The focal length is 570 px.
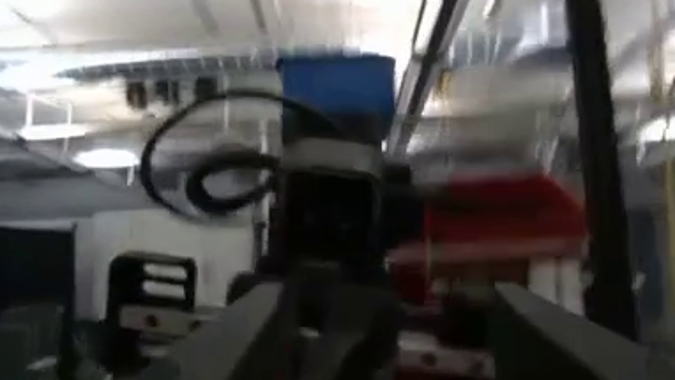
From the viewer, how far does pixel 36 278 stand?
3.997 meters

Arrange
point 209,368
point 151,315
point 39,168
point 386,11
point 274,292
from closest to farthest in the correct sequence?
point 209,368
point 274,292
point 151,315
point 386,11
point 39,168

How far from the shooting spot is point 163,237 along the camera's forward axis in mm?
5093

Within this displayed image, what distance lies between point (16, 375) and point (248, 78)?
2.441m

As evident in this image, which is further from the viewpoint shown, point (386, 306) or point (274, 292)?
point (386, 306)

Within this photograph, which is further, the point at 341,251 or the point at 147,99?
the point at 147,99

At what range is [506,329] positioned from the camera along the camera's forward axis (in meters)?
0.097

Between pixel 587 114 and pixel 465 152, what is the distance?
399.2cm

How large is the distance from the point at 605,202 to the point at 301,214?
52.4 centimetres

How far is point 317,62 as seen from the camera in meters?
2.049

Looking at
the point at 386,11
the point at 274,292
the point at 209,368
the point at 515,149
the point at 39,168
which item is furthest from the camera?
the point at 39,168

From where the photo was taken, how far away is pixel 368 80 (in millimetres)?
2028

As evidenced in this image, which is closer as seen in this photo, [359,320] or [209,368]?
[209,368]

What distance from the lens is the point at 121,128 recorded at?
5205mm

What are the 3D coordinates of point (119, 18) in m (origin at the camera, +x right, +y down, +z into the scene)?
(-1.483, -1.162, 3.932)

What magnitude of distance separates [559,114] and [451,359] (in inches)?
190.61

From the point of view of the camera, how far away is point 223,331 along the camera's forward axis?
0.081 metres

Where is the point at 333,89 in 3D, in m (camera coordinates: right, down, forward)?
(-0.016, -0.353, 2.031)

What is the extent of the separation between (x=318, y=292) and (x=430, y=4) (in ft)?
8.531

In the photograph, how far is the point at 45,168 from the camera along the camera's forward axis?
17.452 ft

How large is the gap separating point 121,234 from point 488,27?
11.503 ft

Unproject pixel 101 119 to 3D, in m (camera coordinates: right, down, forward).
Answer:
(-2.088, -0.623, 5.096)

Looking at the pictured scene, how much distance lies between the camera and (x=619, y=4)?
12.148 ft
